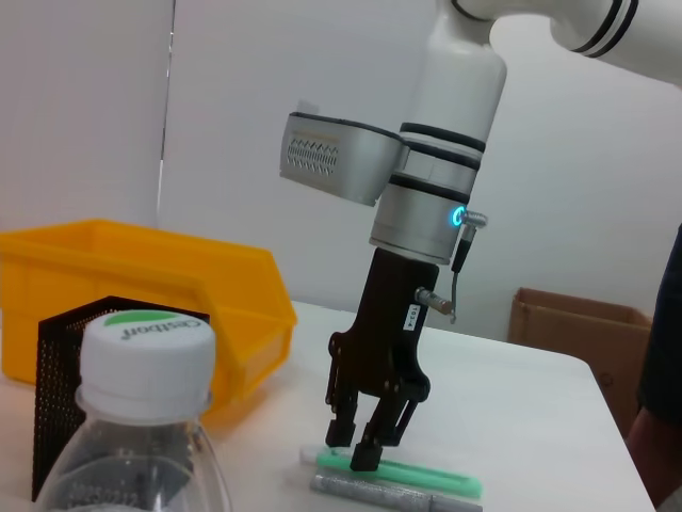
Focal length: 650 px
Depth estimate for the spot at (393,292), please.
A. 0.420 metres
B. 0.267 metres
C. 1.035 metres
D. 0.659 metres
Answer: A
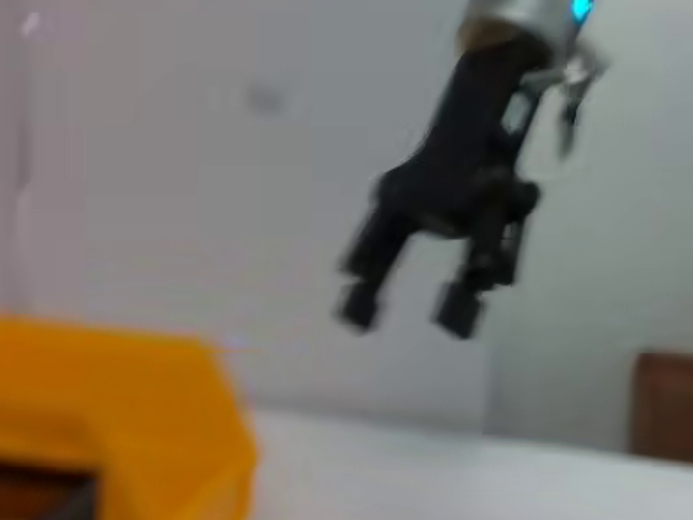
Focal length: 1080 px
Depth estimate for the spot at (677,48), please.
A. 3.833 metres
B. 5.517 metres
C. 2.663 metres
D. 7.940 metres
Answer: C
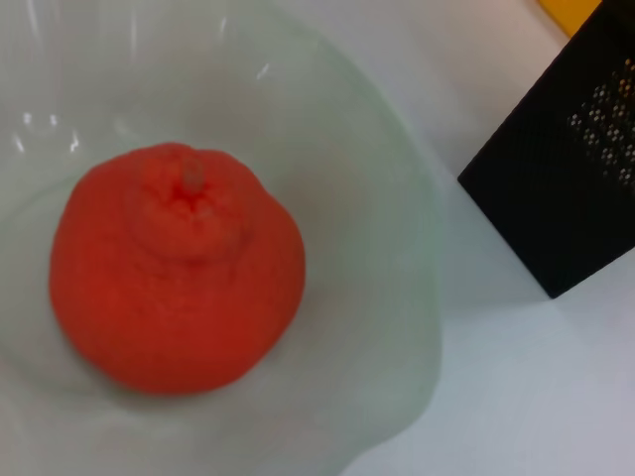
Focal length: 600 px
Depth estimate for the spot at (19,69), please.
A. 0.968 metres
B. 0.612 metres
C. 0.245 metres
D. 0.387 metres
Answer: C
